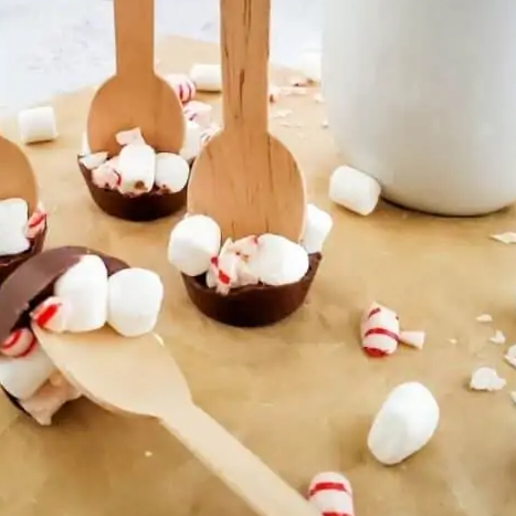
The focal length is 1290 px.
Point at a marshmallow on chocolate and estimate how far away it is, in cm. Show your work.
Position in the image: (84, 294)
Edge pixels: (82, 332), (87, 254)
Apparent size = √((87 − 82)² + (332 − 254)²) = 78 px
Real size ≈ 1.7 cm
Depth = focal length × real size ÷ apparent size = 1290 × 1.7 ÷ 78 = 28.1 cm
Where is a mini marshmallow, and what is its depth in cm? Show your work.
Position in the image: (403, 423)
Edge pixels: (378, 460), (427, 388)
Apparent size = √((427 − 378)² + (460 − 388)²) = 87 px
Real size ≈ 1.9 cm
Depth = focal length × real size ÷ apparent size = 1290 × 1.9 ÷ 87 = 28.2 cm
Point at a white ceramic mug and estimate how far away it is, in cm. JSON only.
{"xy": [482, 28], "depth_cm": 34.0}
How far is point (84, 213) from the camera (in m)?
0.38
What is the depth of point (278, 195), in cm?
33.2
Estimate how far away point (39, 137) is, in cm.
41.8
